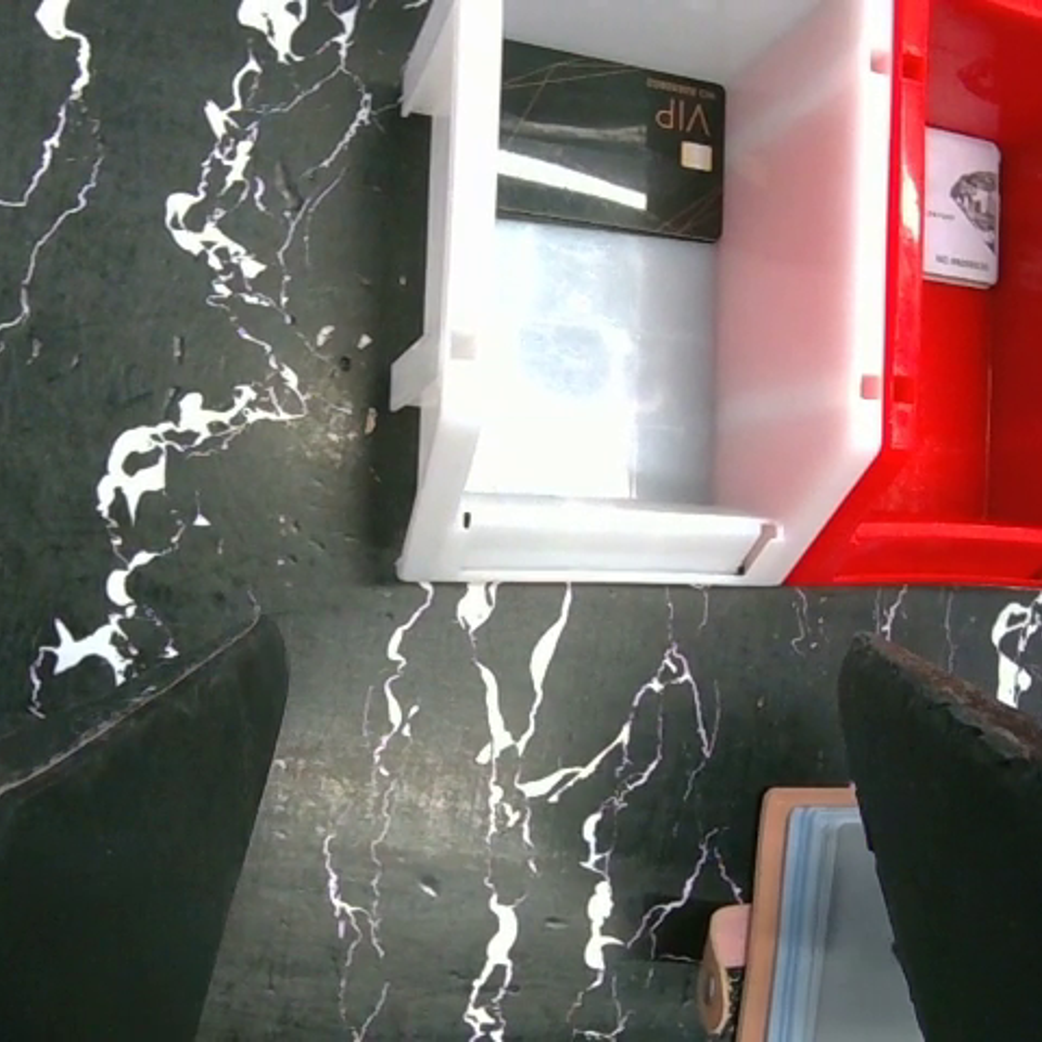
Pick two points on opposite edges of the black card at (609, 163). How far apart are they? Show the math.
Actual size ≈ 5.3 cm
Opposite edges: (601, 225), (622, 66)
Size in the image = √((622 − 601)² + (225 − 66)²) = 160 px
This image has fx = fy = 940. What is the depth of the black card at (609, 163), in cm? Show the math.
Depth = focal length × actual size ÷ size in the image = 940 × 5.3 ÷ 160 = 31.1 cm
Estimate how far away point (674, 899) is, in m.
0.32
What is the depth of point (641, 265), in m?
0.31
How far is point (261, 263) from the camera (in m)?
0.27
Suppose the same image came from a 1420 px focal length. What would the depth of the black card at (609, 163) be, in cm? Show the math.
Depth = focal length × actual size ÷ size in the image = 1420 × 5.3 ÷ 160 = 47.0 cm
